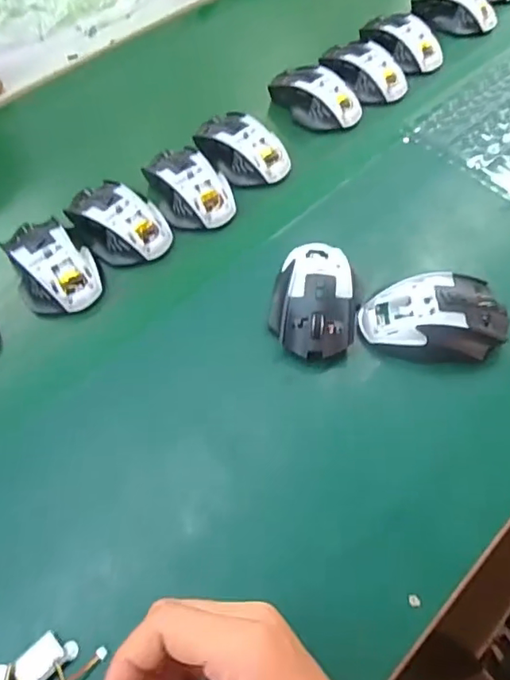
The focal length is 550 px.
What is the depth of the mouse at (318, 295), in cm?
46.7
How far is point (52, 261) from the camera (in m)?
0.485
